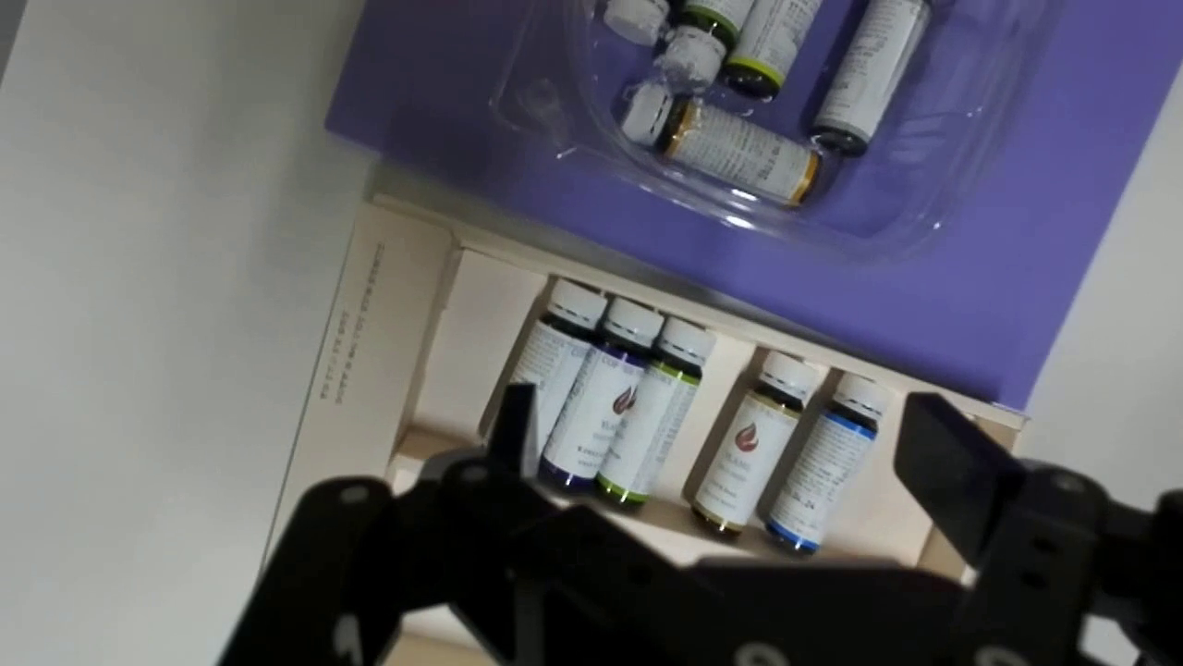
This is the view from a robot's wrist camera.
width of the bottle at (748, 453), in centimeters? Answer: roughly 2.3 centimeters
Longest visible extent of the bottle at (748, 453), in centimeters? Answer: Roughly 7.9 centimeters.
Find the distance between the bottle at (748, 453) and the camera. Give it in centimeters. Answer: I'd say 28.1 centimeters.
